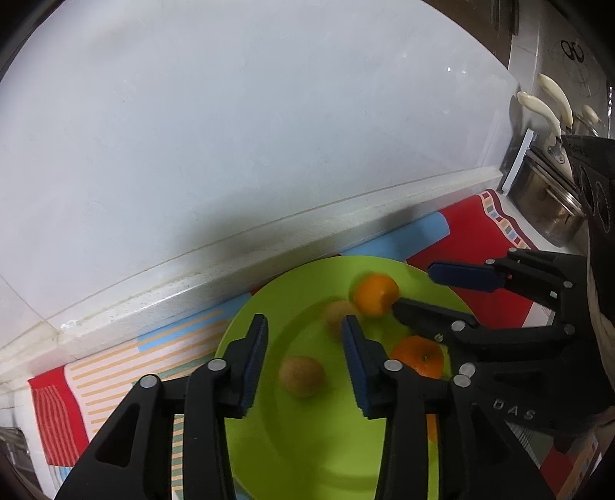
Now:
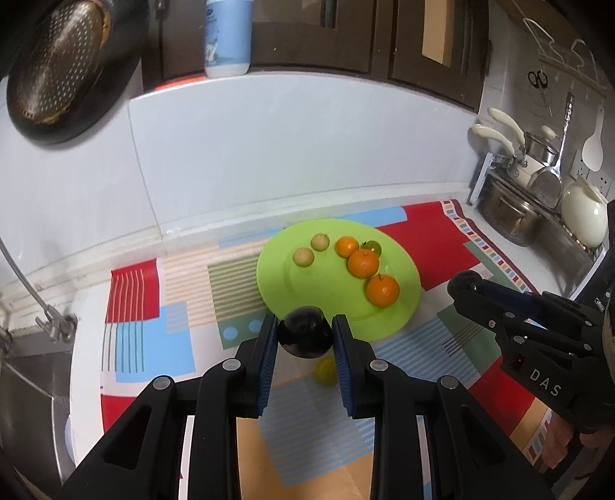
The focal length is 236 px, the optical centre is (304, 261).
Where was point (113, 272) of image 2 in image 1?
[32, 383]
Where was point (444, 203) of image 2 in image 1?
[483, 197]
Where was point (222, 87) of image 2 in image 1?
out of view
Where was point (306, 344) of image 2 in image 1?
moved
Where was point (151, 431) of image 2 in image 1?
on the gripper
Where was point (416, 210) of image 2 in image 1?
[456, 213]
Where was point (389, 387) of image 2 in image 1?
on the gripper
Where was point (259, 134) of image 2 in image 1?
[150, 99]
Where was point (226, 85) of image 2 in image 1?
out of view
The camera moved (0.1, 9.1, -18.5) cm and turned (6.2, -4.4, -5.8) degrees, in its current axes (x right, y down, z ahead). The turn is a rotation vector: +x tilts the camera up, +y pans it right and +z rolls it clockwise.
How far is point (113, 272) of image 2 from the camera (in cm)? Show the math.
In image 1: (32, 383)
Lens distortion: too large to triangulate
Estimated depth: about 27.7 cm
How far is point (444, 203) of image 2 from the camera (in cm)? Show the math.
In image 1: (483, 197)
Lens distortion: too large to triangulate
Estimated depth: about 46.7 cm
